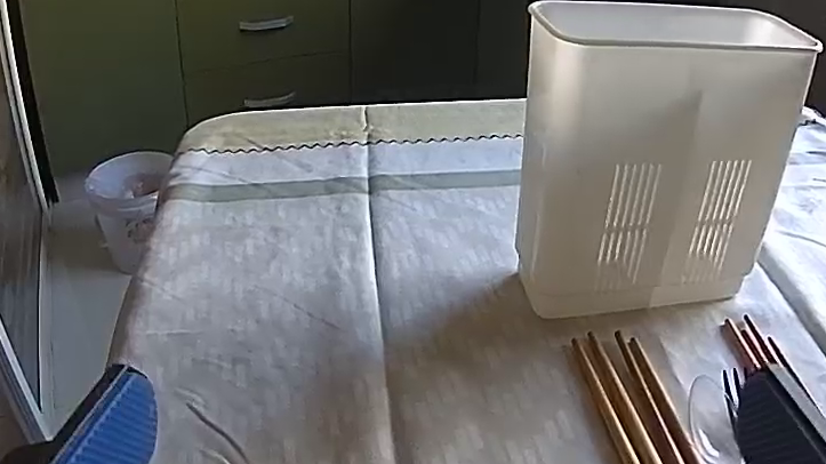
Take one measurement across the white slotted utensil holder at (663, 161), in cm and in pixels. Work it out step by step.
Actual span ≈ 16.6 cm
Edge pixels: (656, 309), (675, 5)
Span in pixels = √((675 - 656)² + (309 - 5)²) = 305 px
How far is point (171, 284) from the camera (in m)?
0.38
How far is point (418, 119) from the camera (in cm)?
58.3
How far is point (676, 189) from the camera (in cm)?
33.6
